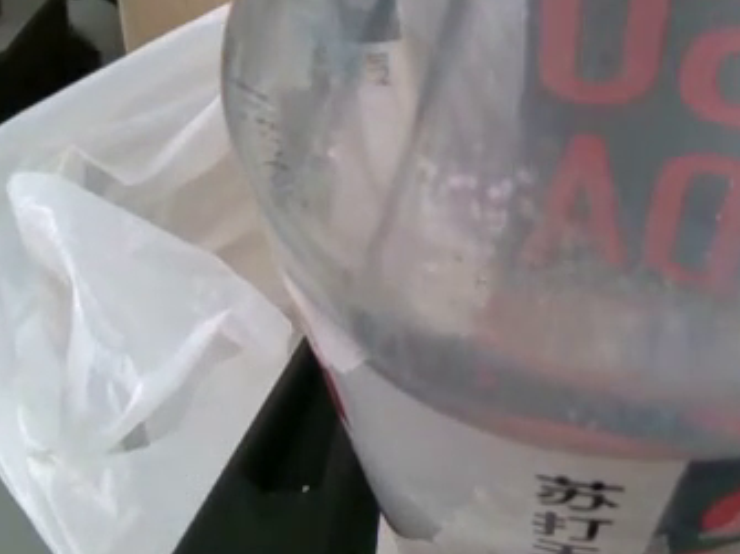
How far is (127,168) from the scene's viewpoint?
0.227 m

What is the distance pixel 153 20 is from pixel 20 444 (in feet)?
1.141

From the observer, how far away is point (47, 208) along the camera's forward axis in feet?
0.700

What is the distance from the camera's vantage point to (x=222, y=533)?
0.256 ft

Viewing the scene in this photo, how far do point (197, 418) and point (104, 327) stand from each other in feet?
0.136

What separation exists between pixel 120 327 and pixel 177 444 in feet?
0.132

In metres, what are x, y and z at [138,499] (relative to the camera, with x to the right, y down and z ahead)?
(-0.044, 0.044, 0.151)

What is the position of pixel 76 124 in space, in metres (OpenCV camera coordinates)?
(-0.082, -0.043, 0.228)

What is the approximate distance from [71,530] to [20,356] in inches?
2.11

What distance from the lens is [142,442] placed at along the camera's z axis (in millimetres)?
159

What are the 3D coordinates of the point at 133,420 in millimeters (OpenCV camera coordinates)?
(-49, 30, 164)

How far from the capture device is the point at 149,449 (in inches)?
6.20

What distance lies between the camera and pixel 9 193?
0.726ft

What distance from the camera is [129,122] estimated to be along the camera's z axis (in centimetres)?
22.9

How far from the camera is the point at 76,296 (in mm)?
195

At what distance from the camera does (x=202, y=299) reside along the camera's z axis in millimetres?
178
